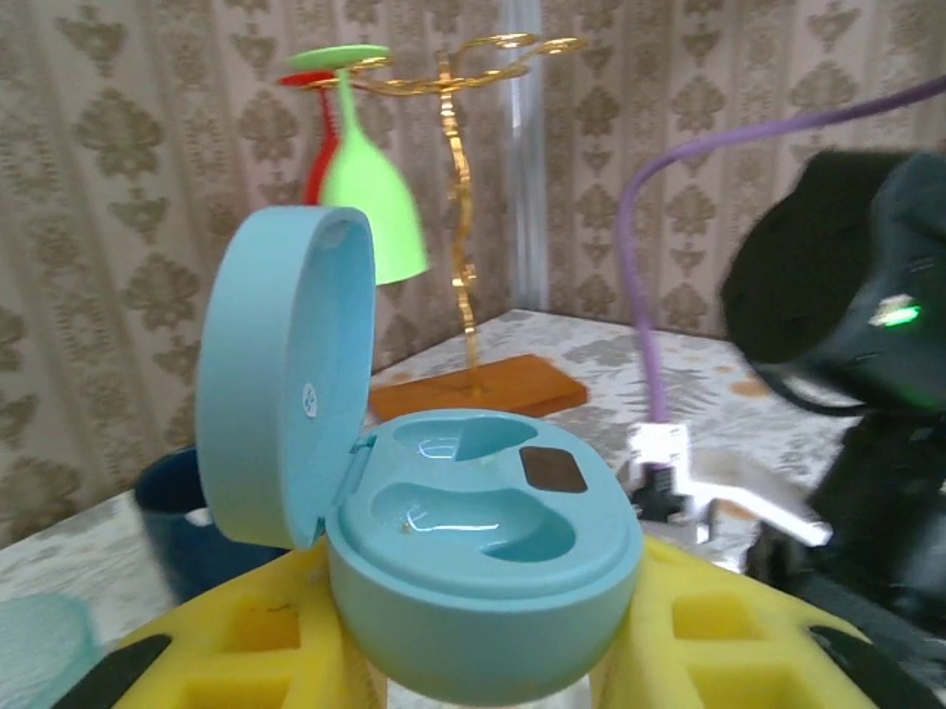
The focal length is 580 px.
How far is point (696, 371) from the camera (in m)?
0.669
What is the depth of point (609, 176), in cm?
83.7
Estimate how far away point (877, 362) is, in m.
0.155
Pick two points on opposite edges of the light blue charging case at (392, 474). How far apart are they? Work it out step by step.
Real span: about 5.6 cm
Endpoints: (213, 291), (586, 673)
Span in the image = sqrt((586 - 213)^2 + (673 - 291)^2) = 534 px
